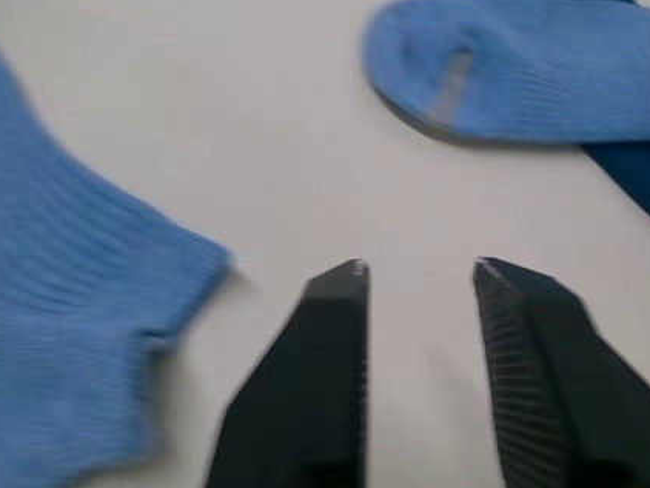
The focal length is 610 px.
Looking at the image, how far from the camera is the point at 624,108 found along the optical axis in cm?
20.8

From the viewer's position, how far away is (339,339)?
0.072 m

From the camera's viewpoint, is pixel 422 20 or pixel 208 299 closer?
pixel 208 299

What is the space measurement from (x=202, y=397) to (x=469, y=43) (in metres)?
0.158

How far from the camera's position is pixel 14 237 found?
15.3cm

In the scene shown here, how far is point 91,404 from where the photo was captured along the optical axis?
13.2cm

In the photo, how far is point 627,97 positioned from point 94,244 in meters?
0.185

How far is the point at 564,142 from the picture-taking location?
20.7 cm

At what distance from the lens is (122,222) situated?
0.158m

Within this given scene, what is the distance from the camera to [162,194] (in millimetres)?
173

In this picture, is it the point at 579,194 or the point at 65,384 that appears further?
the point at 579,194

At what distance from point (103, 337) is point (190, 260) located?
27 millimetres

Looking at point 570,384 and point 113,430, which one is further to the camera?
point 113,430

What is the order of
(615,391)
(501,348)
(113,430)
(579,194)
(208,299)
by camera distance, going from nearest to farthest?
1. (615,391)
2. (501,348)
3. (113,430)
4. (208,299)
5. (579,194)

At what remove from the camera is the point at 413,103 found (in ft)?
0.659

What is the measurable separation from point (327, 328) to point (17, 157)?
0.129 meters

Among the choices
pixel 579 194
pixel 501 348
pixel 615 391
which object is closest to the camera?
pixel 615 391

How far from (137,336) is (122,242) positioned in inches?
1.05

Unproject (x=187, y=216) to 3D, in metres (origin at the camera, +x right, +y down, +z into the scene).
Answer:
(-0.038, -0.008, 0.170)

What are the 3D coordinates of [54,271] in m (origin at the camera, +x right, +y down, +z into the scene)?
(-0.064, 0.006, 0.148)

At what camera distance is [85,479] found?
5.10 inches

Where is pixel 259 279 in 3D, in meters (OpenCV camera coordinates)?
(-0.017, 0.009, 0.160)
